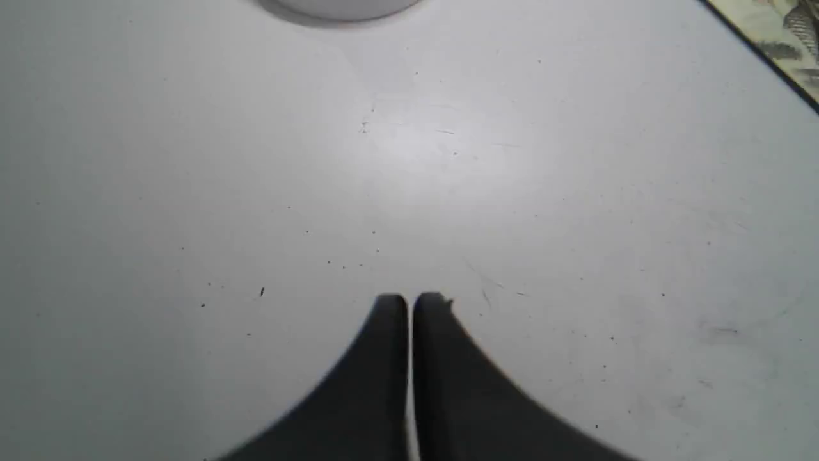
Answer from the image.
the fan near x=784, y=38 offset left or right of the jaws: Right 23 centimetres.
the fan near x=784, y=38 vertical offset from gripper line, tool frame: Up 4 centimetres.
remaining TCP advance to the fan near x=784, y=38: 26 centimetres.
